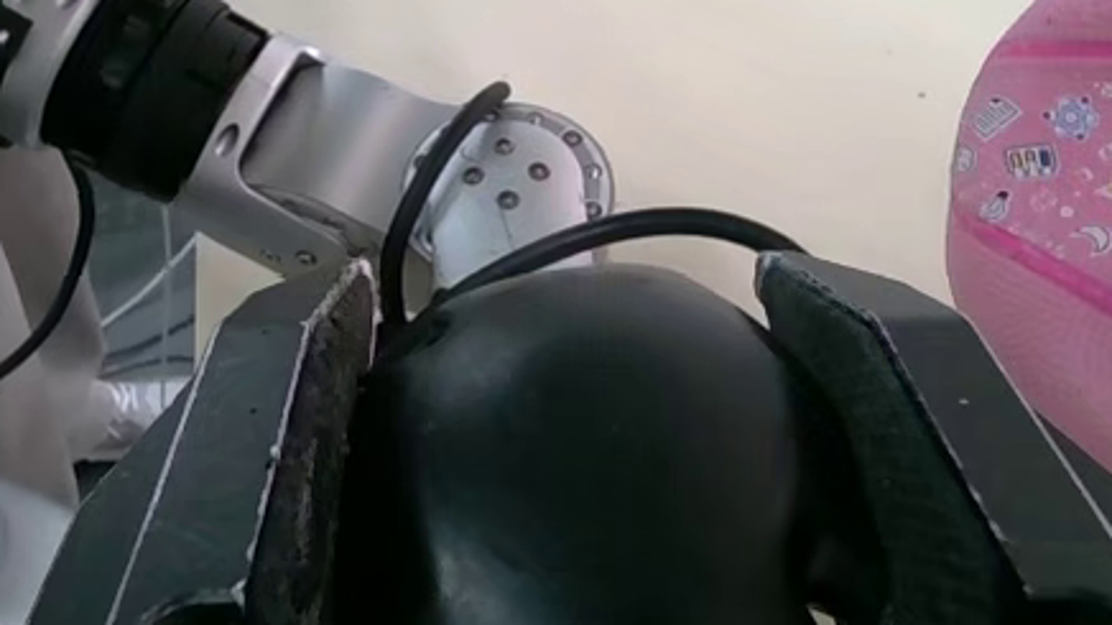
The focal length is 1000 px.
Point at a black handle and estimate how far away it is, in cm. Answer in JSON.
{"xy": [598, 570], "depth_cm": 6.8}
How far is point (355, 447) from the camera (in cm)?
8.3
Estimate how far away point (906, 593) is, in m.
0.068
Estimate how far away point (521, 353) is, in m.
0.080
